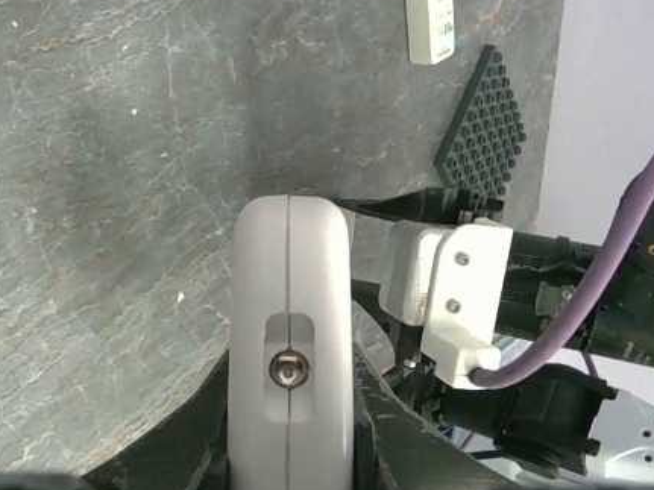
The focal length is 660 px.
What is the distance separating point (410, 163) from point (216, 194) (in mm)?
207

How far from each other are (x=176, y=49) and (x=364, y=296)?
0.578 ft

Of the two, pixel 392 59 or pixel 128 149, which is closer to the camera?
pixel 128 149

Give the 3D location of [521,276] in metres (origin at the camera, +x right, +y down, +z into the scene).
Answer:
(0.098, 0.016, 0.333)

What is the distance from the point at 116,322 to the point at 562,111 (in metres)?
0.665

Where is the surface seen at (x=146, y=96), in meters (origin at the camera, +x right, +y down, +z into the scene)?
(-0.081, -0.067, 0.293)

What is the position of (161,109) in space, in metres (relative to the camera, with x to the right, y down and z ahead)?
(-0.077, -0.062, 0.302)

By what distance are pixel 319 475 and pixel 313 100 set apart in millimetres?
329

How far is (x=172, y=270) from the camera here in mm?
324

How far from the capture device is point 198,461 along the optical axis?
0.260ft

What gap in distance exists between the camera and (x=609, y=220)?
2.641 feet

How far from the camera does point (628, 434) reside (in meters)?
0.502

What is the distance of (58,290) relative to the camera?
273 mm

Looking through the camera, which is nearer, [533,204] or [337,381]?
[337,381]

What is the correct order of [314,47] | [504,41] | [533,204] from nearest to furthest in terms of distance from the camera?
[314,47]
[504,41]
[533,204]

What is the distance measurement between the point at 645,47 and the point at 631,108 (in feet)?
0.218

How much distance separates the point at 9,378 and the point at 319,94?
0.772ft

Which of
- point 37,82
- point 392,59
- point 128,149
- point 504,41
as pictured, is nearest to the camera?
point 37,82

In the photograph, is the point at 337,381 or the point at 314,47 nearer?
the point at 337,381

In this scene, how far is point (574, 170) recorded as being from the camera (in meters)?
0.812

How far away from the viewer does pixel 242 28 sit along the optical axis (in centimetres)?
33.5

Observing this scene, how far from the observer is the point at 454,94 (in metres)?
0.546

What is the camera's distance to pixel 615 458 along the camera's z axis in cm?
49.8
